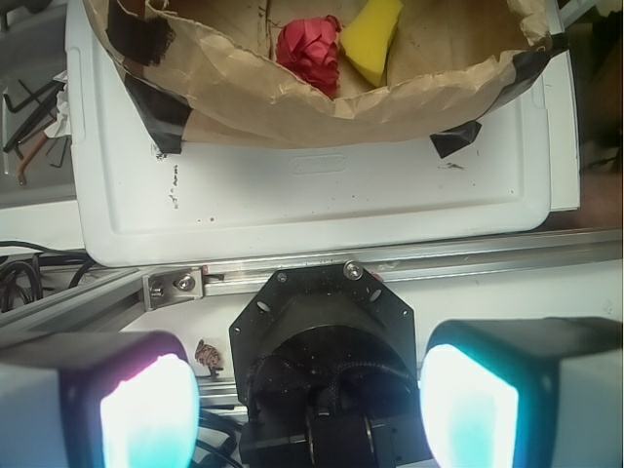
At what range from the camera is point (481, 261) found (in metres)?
0.281

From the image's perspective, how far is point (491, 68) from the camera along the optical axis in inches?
5.65

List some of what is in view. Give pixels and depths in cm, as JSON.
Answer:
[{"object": "metal rail", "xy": [409, 263], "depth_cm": 28.3}]

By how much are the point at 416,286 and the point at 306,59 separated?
20.8 centimetres

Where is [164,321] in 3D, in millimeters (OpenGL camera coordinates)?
(-129, -81, -312)

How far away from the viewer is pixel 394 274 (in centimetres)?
28.5

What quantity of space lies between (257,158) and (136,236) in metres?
0.133

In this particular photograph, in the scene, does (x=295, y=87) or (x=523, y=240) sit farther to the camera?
(x=523, y=240)

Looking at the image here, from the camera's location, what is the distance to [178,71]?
0.513ft

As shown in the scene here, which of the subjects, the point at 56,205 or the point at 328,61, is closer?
the point at 328,61

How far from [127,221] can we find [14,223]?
0.160 m

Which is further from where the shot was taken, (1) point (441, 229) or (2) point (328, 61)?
(1) point (441, 229)

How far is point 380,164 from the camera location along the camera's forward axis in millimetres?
278

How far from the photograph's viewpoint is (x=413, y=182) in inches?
10.92

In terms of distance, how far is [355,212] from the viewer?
28.1 centimetres

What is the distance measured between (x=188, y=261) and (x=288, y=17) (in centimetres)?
22.9

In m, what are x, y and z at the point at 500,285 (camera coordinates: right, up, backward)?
(0.189, -0.044, -0.289)

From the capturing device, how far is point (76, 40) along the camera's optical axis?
11.10 inches
